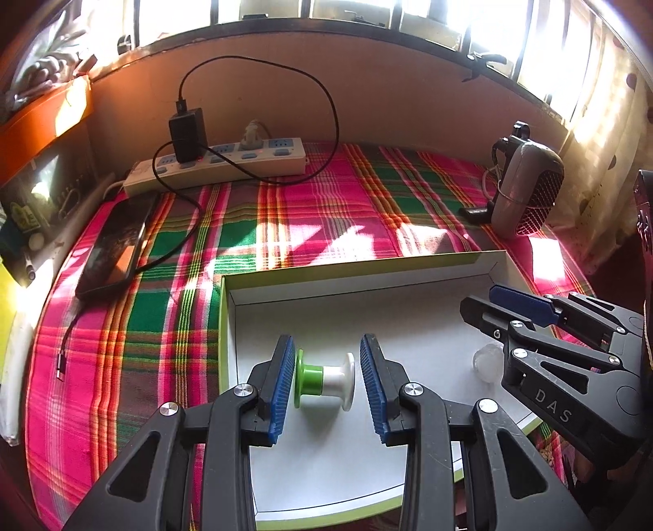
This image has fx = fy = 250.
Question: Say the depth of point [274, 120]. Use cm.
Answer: About 34.4 centimetres from the camera.

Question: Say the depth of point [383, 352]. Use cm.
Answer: About 16.4 centimetres from the camera.

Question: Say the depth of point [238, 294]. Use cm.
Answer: About 16.5 centimetres from the camera.

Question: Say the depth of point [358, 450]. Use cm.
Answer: About 12.2 centimetres from the camera.

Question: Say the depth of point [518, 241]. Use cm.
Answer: About 27.2 centimetres from the camera.

